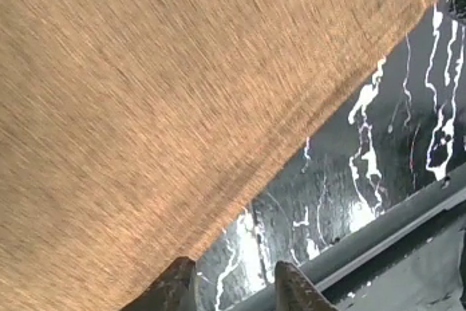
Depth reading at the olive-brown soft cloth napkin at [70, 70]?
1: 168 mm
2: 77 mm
1: 168 mm

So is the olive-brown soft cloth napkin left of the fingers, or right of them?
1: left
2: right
1: left

